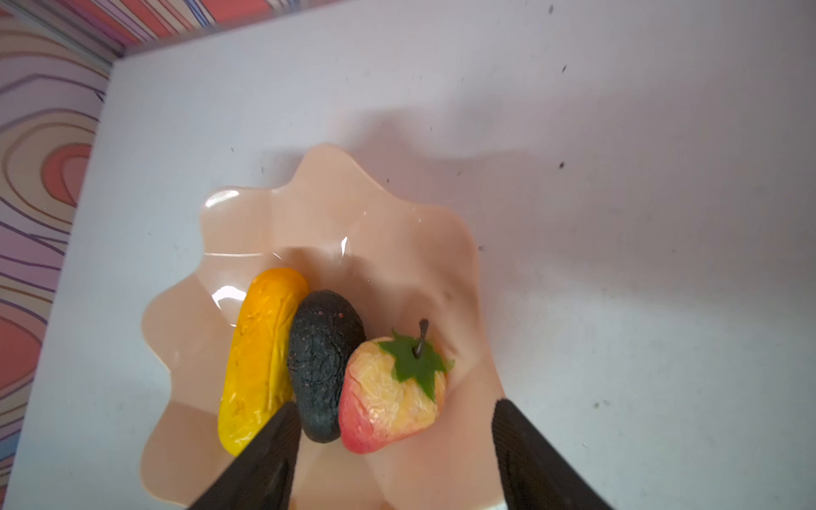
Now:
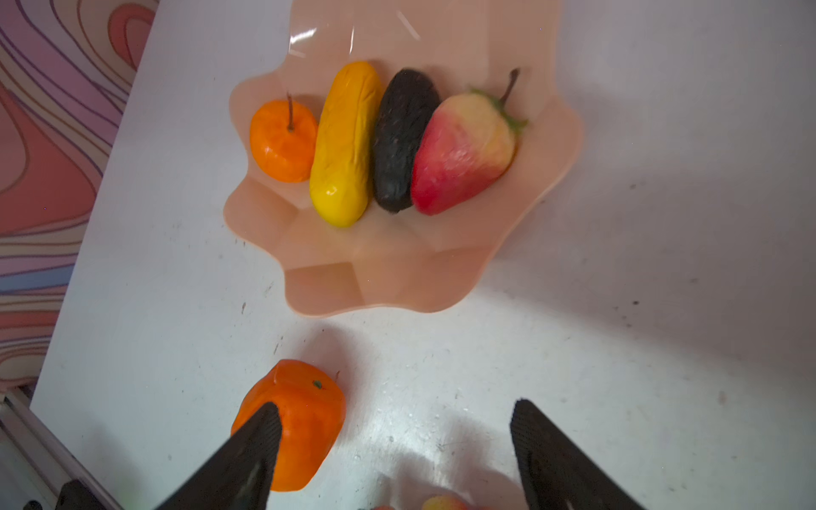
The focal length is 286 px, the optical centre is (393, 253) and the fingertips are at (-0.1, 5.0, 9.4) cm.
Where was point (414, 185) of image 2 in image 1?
[339, 432]
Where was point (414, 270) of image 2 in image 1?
out of view
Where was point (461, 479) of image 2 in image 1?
out of view
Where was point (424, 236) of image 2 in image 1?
[375, 468]
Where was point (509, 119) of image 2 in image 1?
[422, 378]
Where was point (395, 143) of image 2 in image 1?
[307, 388]
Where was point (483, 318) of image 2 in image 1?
out of view
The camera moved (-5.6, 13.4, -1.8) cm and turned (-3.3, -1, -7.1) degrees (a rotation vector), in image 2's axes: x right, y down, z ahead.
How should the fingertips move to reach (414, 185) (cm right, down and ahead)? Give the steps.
Match in image 1: (339, 432)
Lens distortion: small
With the camera's turn undone = (339, 432) rotated by (3.3, 1, 7.1) degrees = (326, 402)
Parallax in y = 402 - 185 = 217 px
Pixels from centre = 402 - 253 = 149 px
Depth = (focal length * move down - pixels from centre * move ahead) / parallax = (286 * 13.4 - 149 * (-1.8)) / 217 = (3832.4 - (-268.2)) / 217 = 4100.6 / 217 = 18.9 cm
Right of the camera: about 1.4 cm
Down from the camera: about -4.2 cm
Offset = (right, down, depth) - fingertips = (1.4, -4.2, 18.9) - (-0.1, 5.0, 9.4) = (1.5, -9.2, 9.5) cm
Between the fingers? no
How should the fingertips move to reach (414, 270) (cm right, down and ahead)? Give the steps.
Match in image 1: out of view, so can't triangulate
Estimated depth: about 19.2 cm
Right of the camera = (x - centre x) * depth / focal length = (414 - 393) * 19.2 / 286 = 1.4 cm
Down from the camera = (y - centre y) * depth / focal length = (270 - 253) * 19.2 / 286 = 1.1 cm
Offset = (right, down, depth) - fingertips = (1.4, 1.1, 19.2) - (-0.1, 5.0, 9.4) = (1.5, -3.9, 9.8) cm
Between the fingers? no
